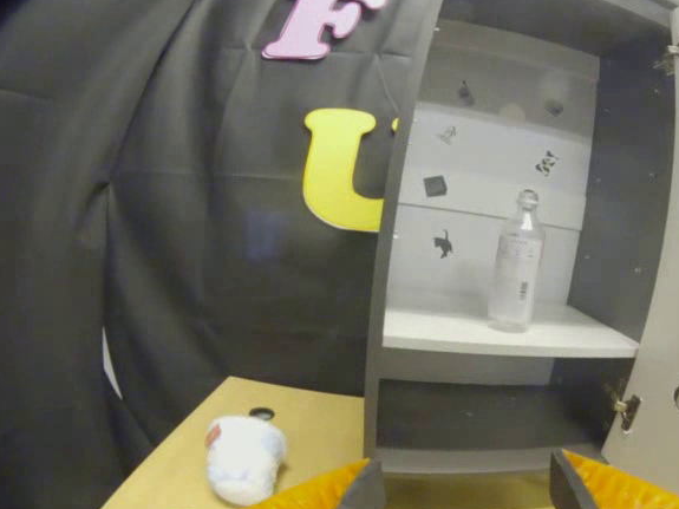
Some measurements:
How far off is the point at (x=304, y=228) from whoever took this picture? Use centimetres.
About 86.0 centimetres
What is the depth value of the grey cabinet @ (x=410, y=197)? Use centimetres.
About 66.3 centimetres
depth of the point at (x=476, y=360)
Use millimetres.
About 660 millimetres
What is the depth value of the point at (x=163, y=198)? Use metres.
About 0.877 metres
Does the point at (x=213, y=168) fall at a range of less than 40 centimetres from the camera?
No
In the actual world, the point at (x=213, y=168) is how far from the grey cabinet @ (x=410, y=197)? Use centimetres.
About 50.7 centimetres
